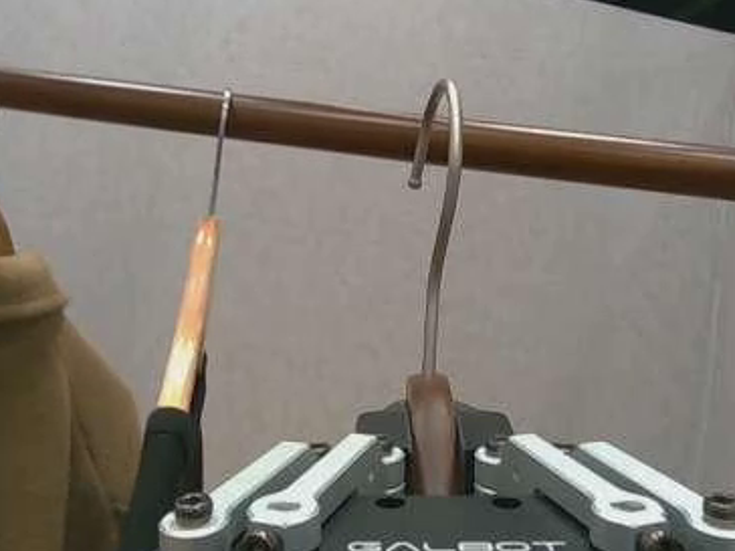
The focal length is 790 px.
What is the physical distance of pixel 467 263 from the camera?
205.0 centimetres

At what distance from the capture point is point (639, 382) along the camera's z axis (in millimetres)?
2096

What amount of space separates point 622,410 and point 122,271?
133.9cm

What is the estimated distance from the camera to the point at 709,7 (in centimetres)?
489.3

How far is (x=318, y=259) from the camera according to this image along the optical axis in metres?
2.017

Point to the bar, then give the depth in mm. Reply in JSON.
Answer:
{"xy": [622, 156], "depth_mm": 372}

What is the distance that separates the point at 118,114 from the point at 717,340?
200.4 cm

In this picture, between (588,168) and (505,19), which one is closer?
(588,168)

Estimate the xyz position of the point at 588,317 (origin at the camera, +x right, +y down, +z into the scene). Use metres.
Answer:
(0.588, 0.112, 2.085)

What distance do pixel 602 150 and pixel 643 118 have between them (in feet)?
6.189

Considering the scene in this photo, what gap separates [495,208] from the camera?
2.061 m

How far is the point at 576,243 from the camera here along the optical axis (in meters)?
2.082

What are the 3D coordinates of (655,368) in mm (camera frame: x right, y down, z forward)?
(772, 248, 2101)

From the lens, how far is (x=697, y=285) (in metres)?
2.116

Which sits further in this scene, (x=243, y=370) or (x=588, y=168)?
(x=243, y=370)

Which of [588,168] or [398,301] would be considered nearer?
[588,168]

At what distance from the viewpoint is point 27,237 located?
192.1 centimetres

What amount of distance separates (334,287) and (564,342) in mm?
623
